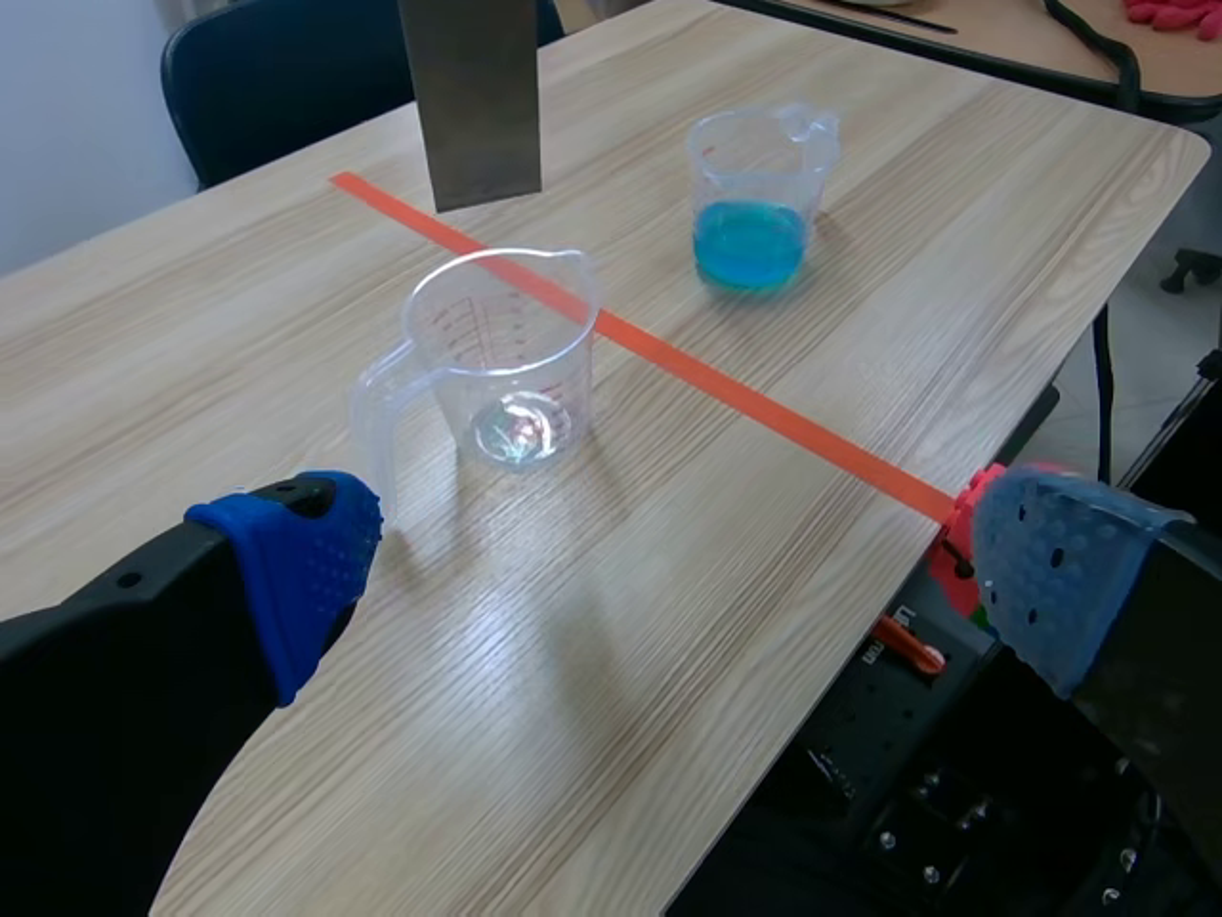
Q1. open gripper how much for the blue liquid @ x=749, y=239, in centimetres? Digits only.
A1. 7.1

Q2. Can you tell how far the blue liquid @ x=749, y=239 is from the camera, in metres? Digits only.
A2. 0.473

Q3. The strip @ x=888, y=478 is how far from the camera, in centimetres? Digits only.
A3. 39.6

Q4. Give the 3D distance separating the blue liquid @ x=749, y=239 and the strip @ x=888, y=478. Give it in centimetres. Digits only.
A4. 17.9

